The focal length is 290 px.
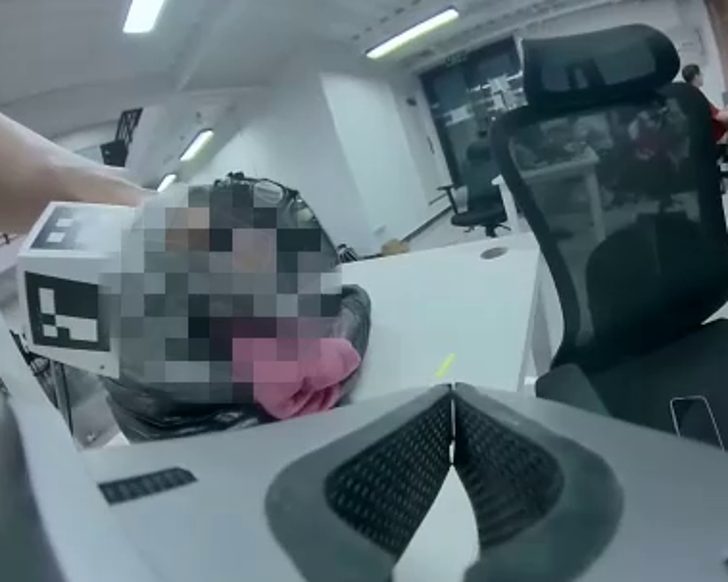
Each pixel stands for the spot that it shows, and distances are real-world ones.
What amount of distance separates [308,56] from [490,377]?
385.1cm

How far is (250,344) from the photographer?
0.710ft

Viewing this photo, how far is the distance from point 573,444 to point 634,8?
524.6 centimetres

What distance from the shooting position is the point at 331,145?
3203mm

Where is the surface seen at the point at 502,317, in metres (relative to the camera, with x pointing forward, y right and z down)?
(0.329, 0.166, 0.037)

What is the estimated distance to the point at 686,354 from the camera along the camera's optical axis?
37.0cm

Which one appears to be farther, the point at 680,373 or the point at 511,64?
the point at 511,64

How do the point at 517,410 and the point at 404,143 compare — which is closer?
the point at 517,410

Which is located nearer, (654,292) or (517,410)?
(517,410)

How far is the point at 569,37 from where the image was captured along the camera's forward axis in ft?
1.041

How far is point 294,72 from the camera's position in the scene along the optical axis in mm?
3014

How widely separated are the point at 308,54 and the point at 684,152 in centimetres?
376.2

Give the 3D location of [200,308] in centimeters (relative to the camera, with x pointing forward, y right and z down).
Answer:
(20.0, -11.2, 1.4)

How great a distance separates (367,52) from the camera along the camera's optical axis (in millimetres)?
2705

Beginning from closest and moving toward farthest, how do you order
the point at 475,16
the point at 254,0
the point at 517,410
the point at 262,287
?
the point at 517,410 → the point at 262,287 → the point at 254,0 → the point at 475,16

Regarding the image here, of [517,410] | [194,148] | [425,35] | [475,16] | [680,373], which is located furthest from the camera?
[194,148]

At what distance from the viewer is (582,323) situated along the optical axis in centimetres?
45.9

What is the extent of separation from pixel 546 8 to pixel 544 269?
4563 mm

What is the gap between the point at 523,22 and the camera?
251.7 cm

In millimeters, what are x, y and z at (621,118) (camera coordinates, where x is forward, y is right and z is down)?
(332, 460, -317)

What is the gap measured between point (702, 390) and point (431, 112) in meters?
4.950

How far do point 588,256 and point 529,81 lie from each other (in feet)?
1.132

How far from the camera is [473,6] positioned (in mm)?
2447
